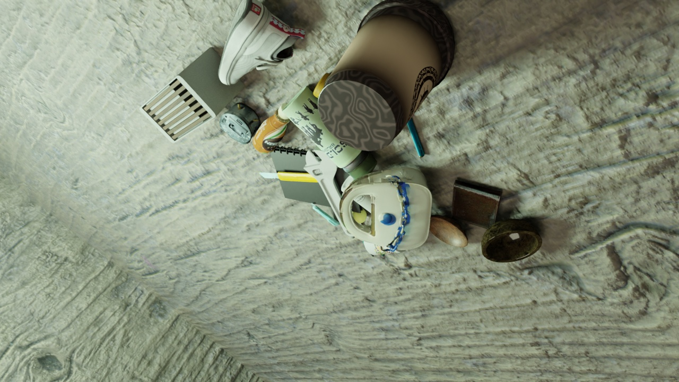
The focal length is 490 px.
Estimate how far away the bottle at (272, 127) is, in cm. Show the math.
Edge pixels: (281, 108), (253, 145)
Actual span across the line of sight ≈ 10.8 cm
Span in pixels = √((281 − 253)² + (145 − 108)²) = 46 px
Distance from the camera = focal length × actual span ÷ span in pixels = 490 × 10.8 ÷ 46 = 115.0 cm
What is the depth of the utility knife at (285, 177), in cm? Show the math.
Edge pixels: (260, 174), (314, 178)
Actual span across the line of sight ≈ 13.7 cm
Span in pixels = √((314 − 260)² + (178 − 174)²) = 54 px
Distance from the camera = focal length × actual span ÷ span in pixels = 490 × 13.7 ÷ 54 = 124.3 cm
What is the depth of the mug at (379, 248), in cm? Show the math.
Edge pixels: (364, 246), (397, 234)
Actual span across the line of sight ≈ 8.9 cm
Span in pixels = √((397 − 364)² + (246 − 234)²) = 35 px
Distance from the camera = focal length × actual span ÷ span in pixels = 490 × 8.9 ÷ 35 = 124.6 cm
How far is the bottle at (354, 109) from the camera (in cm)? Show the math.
Edge pixels: (317, 108), (401, 108)
Actual span across the line of sight ≈ 16.7 cm
Span in pixels = 401 − 317 = 84 px
Distance from the camera = focal length × actual span ÷ span in pixels = 490 × 16.7 ÷ 84 = 97.4 cm
